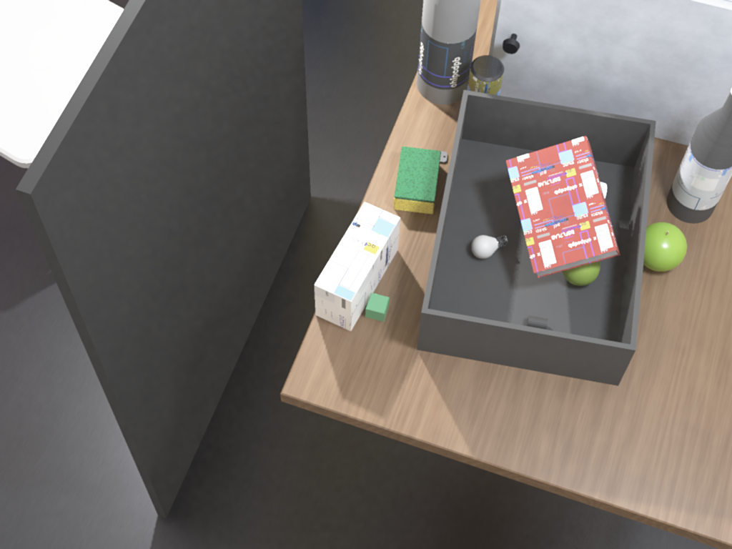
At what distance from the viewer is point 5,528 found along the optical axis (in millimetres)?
2510

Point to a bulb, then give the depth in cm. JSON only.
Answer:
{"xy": [487, 245], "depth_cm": 181.5}

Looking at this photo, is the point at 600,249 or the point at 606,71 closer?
the point at 600,249

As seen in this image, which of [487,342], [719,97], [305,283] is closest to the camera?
[487,342]

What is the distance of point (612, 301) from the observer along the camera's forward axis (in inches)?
71.24

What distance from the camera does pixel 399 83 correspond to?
3109mm

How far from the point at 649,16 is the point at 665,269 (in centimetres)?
37.8

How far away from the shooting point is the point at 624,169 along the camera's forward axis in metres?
1.929

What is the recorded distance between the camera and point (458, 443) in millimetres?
1696

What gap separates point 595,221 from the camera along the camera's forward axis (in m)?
1.722

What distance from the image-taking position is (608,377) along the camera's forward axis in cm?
172.7

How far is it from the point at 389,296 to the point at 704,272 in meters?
0.491

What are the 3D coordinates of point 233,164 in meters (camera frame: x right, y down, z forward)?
(-0.247, -0.204, 2.211)

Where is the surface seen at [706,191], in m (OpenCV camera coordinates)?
(0.517, -0.126, 1.803)

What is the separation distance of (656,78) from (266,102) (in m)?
0.787

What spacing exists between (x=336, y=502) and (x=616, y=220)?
0.994 metres

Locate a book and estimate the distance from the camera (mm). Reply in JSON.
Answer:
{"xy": [562, 207], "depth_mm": 1742}

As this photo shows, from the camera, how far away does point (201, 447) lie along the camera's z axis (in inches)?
102.56
